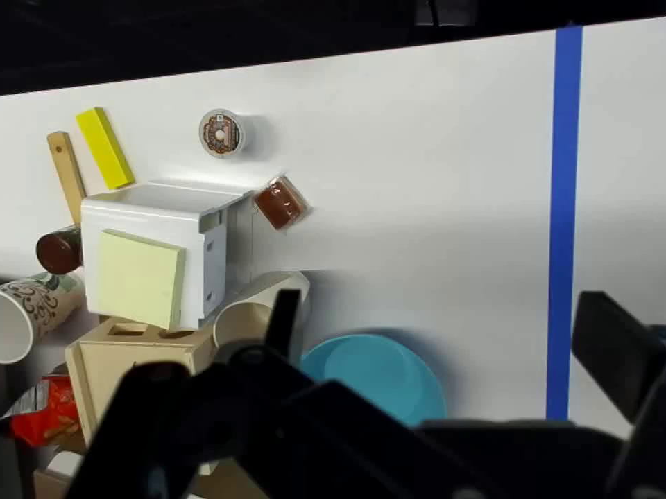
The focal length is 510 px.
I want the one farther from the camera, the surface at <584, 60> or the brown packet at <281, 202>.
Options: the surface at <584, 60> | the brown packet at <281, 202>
the brown packet at <281, 202>
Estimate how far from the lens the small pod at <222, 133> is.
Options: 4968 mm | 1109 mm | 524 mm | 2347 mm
524 mm
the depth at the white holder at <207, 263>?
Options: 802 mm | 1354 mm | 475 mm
475 mm
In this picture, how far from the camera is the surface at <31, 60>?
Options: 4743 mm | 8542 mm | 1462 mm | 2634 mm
1462 mm
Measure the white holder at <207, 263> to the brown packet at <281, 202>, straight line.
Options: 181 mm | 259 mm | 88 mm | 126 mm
126 mm
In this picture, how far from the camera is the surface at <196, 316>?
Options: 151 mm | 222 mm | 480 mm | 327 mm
480 mm
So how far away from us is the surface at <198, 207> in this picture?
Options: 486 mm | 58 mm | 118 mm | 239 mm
486 mm
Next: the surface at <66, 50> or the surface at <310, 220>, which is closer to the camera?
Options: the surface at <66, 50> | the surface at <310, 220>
the surface at <310, 220>
